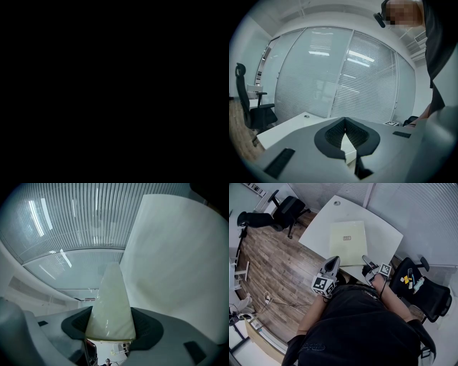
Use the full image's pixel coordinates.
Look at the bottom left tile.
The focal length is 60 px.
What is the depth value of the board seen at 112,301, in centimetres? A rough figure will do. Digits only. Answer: 9
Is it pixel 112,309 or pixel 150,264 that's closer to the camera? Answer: pixel 112,309
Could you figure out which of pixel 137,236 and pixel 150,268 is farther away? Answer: pixel 137,236
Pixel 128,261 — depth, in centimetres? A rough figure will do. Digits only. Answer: 44
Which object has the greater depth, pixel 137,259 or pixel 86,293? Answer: pixel 86,293
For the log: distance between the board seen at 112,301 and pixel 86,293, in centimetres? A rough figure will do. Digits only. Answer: 182
